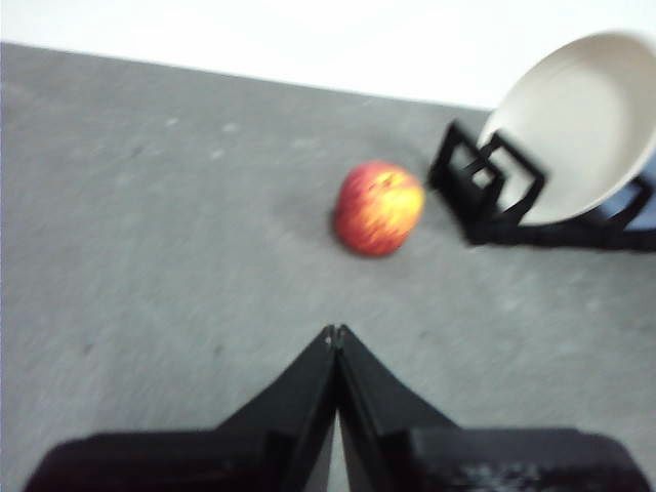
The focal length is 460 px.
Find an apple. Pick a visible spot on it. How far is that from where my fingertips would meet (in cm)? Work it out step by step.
Where the fingertips would meet: at (335, 340), depth ≈ 13.3 cm
Apple: at (379, 207), depth ≈ 36.6 cm
Ahead = object depth − fingertip depth = 36.6 − 13.3 = 23.3 cm
Right of the fingertips ≈ 3.5 cm
Down from the fingertips ≈ -5.8 cm
Total distance = √(ahead² + right² + down²) = √(23.3² + 3.5² + (-5.8)²) = 24.3 cm
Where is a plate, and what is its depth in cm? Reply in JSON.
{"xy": [579, 113], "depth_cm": 48.4}
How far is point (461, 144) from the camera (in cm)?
47.8
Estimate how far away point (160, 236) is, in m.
0.36
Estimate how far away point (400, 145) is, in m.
0.62
